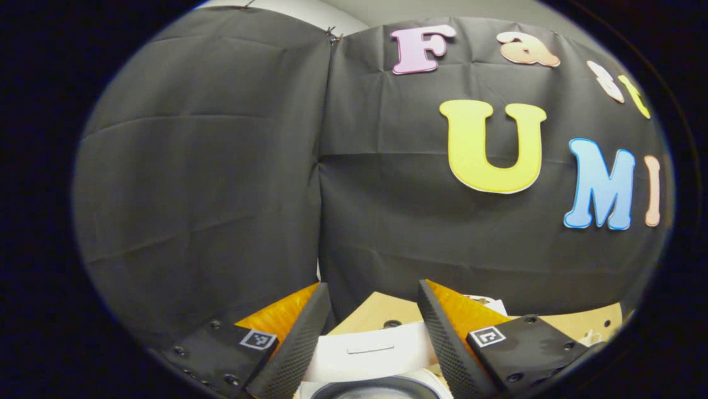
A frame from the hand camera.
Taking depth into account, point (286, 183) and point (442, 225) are 60.5 cm apart.
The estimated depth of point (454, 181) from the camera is 57.8 cm.
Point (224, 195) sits 58.1 cm from the camera.
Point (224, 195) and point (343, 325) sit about 63.1 cm from each other.
